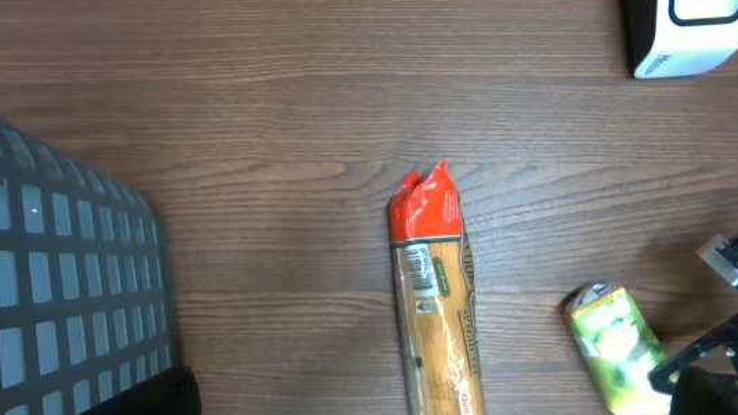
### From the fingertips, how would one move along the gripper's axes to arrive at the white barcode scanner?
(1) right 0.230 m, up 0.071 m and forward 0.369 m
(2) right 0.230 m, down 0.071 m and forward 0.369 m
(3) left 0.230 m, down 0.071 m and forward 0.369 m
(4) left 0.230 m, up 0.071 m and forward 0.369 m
(1) right 0.230 m, up 0.071 m and forward 0.369 m

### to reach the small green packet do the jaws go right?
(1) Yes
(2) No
(1) Yes

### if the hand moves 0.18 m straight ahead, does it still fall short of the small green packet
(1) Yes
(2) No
(1) Yes

